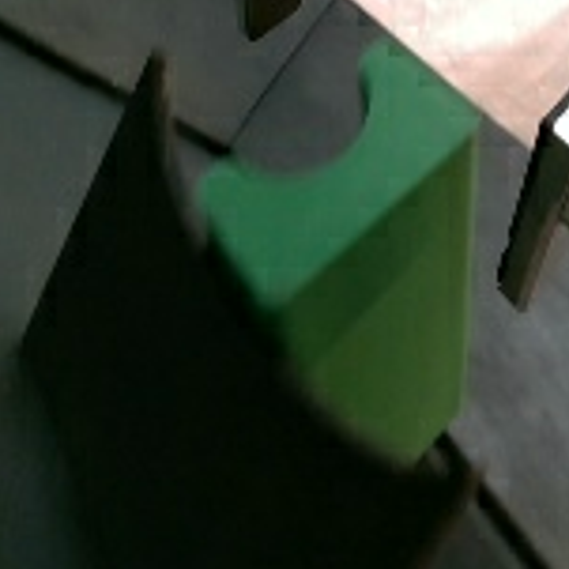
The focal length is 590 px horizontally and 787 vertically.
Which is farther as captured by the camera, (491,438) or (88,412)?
(491,438)

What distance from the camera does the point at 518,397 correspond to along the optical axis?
13.27 inches

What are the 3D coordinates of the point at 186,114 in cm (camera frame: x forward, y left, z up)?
(43.7, 7.1, 9.3)

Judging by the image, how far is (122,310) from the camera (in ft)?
0.51

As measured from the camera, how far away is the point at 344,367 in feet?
0.47

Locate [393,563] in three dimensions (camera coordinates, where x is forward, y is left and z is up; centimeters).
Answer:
(10.1, -1.9, -3.6)

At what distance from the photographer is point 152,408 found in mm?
143

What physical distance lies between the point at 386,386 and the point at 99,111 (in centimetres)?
27.0

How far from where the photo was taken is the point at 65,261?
17.5 cm

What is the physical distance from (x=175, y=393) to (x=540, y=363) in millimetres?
277

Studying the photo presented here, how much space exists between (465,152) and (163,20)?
34.2 cm

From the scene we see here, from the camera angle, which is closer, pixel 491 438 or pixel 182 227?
pixel 182 227

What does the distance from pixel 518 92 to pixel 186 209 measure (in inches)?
19.54

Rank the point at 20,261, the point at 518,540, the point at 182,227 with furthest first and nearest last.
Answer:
1. the point at 518,540
2. the point at 20,261
3. the point at 182,227

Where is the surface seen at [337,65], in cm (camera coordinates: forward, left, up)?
(52.5, -4.8, 14.8)

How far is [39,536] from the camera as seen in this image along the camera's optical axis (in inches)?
5.52

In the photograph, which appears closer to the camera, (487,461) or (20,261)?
(20,261)

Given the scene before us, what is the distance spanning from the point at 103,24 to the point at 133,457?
0.30 metres

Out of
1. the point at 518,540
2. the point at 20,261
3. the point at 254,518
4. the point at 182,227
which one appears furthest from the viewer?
the point at 518,540

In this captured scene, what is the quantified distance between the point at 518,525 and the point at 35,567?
9.68 inches

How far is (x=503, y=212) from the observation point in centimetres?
41.8

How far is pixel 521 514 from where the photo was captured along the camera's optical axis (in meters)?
0.30

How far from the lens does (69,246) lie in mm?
174
